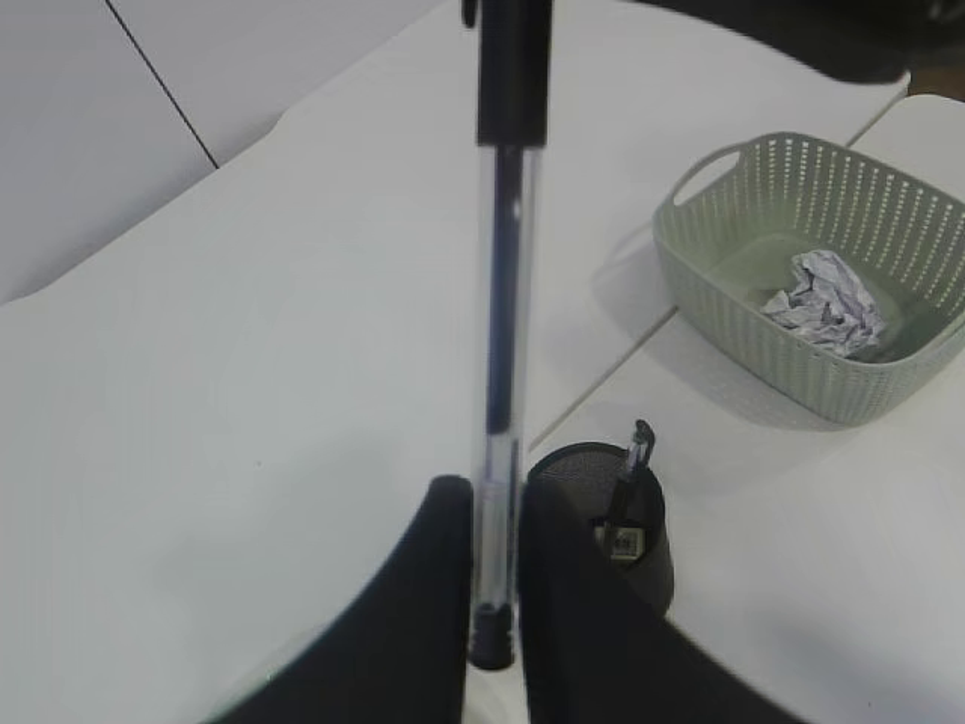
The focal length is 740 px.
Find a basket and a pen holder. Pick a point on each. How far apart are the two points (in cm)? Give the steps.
Basket: at (799, 195), depth ≈ 59.5 cm
Pen holder: at (584, 468), depth ≈ 44.8 cm
Difference across the image ≈ 27.1 cm
Depth difference = 59.5 − 44.8 = 14.7 cm
Straight-line distance = √(difference across the image² + depth difference²) = √(27.1² + 14.7²) = 30.8 cm
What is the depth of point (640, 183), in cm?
70.7
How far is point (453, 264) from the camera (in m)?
0.699
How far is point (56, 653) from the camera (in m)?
0.548
